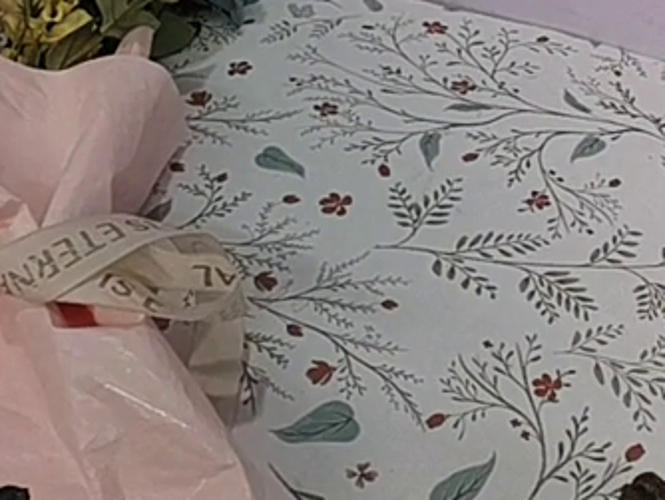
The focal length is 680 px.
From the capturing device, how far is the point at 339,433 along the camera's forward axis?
0.27 metres

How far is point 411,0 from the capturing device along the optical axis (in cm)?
49.5

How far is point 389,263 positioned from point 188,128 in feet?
0.51

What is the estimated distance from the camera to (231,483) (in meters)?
0.20

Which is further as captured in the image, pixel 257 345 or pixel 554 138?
pixel 554 138

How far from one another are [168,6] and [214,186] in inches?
7.73

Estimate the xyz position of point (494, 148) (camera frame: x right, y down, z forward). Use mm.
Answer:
(94, -57, 380)

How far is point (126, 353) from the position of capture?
0.21 metres

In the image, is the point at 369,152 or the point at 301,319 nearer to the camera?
the point at 301,319

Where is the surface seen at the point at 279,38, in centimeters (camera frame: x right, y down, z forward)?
(-3.7, -14.8, 45.9)

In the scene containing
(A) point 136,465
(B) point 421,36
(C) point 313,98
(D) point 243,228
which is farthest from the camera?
(B) point 421,36

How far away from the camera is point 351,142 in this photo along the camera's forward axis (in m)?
0.38

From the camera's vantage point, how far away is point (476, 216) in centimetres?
34.4

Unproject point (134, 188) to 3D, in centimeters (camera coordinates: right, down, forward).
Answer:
(-9.6, -2.9, 31.9)

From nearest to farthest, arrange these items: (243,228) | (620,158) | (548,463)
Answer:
(548,463) < (243,228) < (620,158)

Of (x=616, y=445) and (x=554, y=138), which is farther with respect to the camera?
(x=554, y=138)

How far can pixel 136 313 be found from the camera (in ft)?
0.73

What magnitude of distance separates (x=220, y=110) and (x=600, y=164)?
23.0 cm

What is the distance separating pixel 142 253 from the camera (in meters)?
0.23

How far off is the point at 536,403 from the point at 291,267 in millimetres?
129

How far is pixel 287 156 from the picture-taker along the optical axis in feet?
1.23

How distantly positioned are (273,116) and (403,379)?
0.627 ft

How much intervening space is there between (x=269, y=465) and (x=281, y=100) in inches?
9.21
